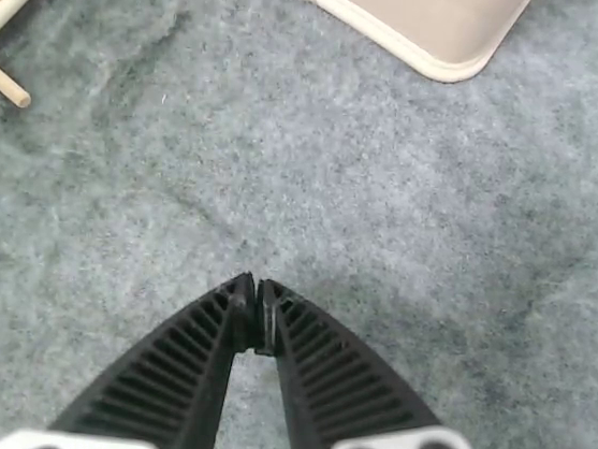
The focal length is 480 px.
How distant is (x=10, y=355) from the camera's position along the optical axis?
14.5 cm

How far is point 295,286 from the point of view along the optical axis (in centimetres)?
15.9

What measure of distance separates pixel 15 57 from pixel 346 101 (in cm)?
12.1

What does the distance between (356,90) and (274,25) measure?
0.136 ft

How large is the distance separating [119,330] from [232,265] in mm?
39

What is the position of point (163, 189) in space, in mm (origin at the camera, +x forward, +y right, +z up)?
(164, -46, 12)

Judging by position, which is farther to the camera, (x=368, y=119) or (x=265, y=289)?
(x=368, y=119)

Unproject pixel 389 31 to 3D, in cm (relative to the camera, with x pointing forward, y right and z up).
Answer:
(18.3, 3.4, 7.3)

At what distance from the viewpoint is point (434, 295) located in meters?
0.163

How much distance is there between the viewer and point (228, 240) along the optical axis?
0.161 metres

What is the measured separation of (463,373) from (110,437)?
0.115 m

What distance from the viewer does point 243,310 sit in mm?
116

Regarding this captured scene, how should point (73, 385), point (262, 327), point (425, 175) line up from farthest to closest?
point (425, 175), point (73, 385), point (262, 327)

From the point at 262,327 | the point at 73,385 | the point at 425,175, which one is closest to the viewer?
the point at 262,327

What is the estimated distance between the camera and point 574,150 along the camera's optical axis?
7.18 inches

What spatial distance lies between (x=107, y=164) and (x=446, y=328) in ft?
0.411

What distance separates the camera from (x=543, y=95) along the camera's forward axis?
188mm

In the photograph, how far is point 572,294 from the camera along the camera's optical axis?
16.6 centimetres

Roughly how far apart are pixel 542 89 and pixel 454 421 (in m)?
0.128

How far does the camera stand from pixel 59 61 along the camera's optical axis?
17.3cm

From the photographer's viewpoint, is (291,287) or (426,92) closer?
(291,287)

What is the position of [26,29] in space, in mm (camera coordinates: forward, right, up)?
(175, -100, 72)

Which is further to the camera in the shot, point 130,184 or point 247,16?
point 247,16
